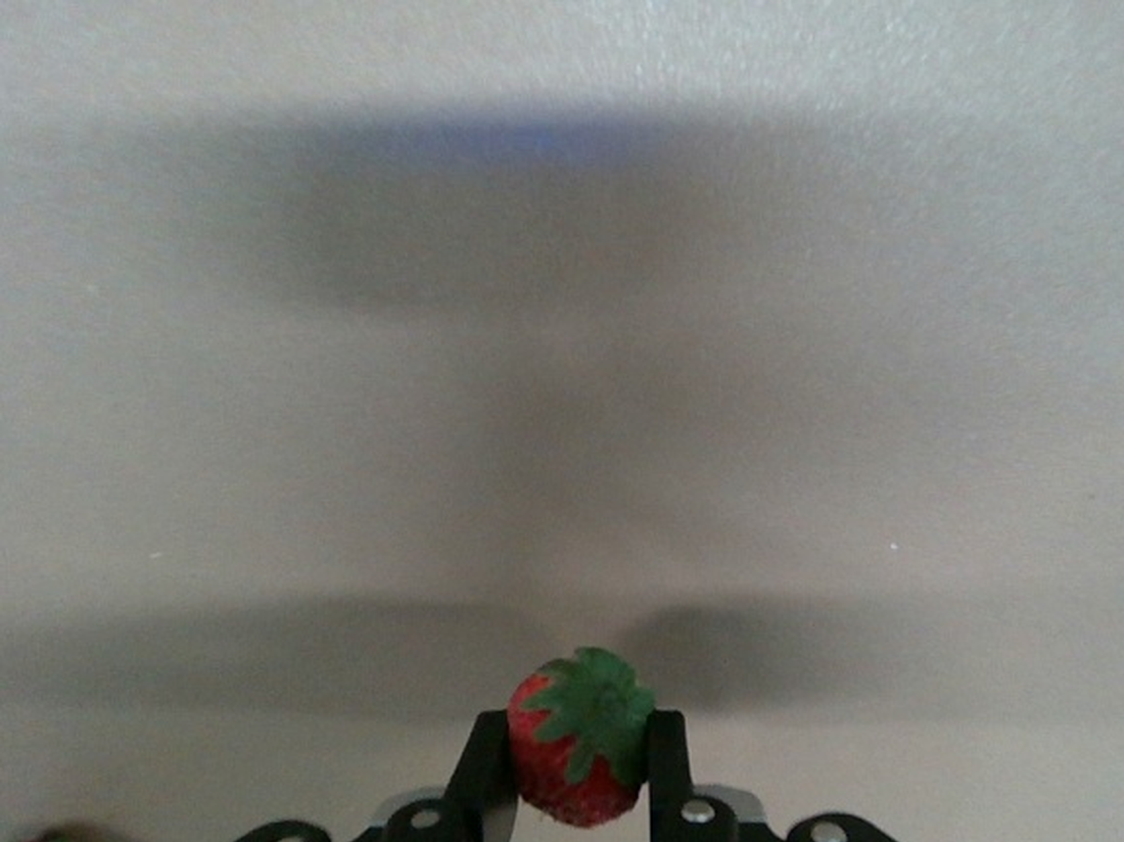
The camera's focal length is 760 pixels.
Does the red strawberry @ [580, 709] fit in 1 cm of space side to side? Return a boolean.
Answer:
false
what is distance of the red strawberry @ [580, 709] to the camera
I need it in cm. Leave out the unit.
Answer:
14.3
